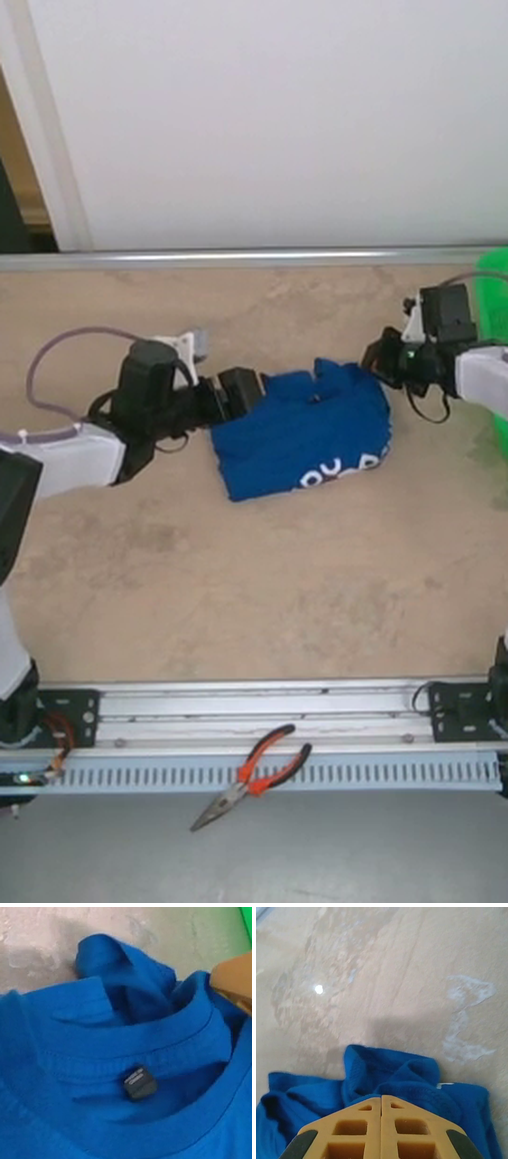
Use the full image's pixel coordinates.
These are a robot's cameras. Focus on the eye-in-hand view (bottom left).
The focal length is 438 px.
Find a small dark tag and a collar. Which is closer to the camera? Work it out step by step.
Small dark tag: at (138, 1081), depth ≈ 21.9 cm
Collar: at (119, 1143), depth ≈ 19.1 cm
Comparison: 19.1 < 21.9
Closer to the camera: collar
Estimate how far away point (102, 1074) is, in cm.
21.2
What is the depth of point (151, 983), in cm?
24.9
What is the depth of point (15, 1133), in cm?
16.8
